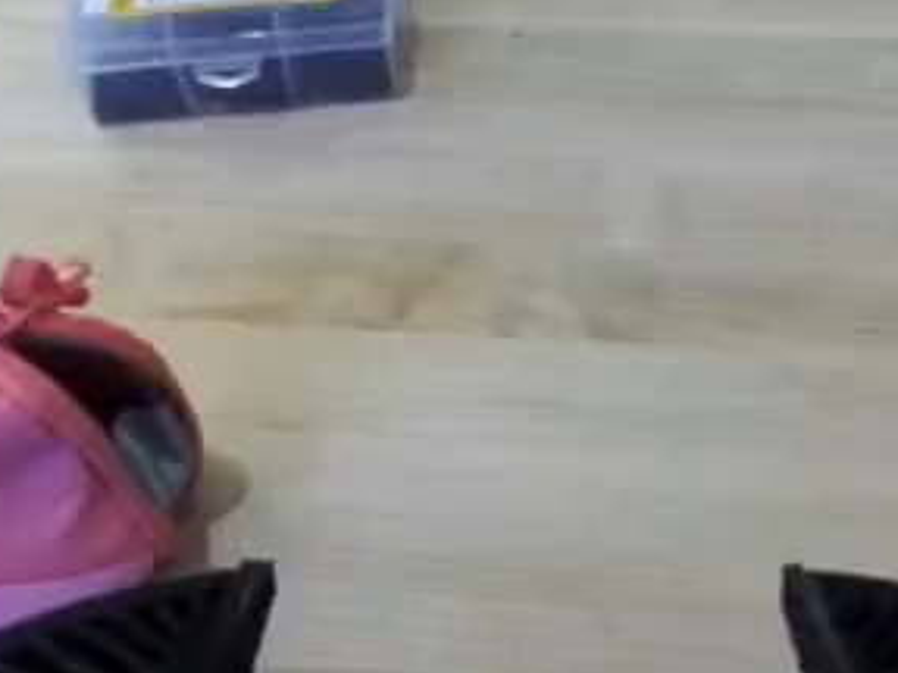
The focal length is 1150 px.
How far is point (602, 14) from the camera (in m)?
0.509
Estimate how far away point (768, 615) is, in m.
0.331
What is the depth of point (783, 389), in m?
0.380
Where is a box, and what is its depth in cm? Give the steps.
Pixel: (264, 29)
Endpoints: (70, 31), (408, 31)
Size in pixels = 408 − 70 = 338 px
Physical size ≈ 13.4 cm
Depth = focal length × physical size ÷ size in pixels = 1150 × 13.4 ÷ 338 = 45.6 cm
